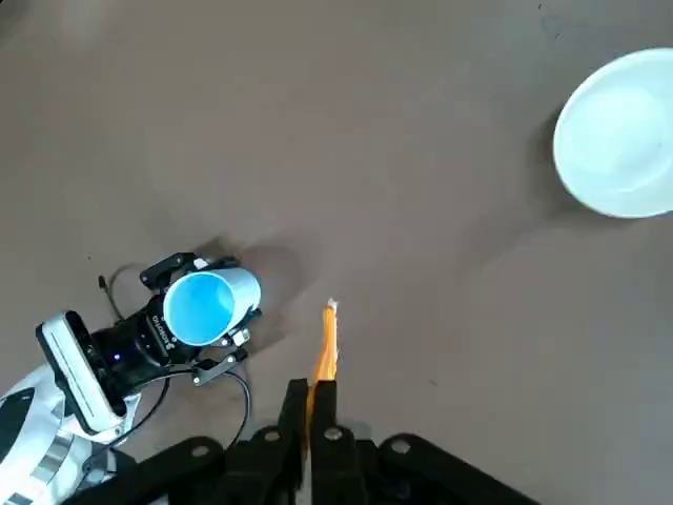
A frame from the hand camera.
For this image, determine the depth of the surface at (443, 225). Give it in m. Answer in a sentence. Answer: It's roughly 0.399 m from the lens.
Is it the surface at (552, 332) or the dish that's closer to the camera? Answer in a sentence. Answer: The nearer one is the dish.
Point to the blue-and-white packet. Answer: I don't see the blue-and-white packet anywhere in the frame.
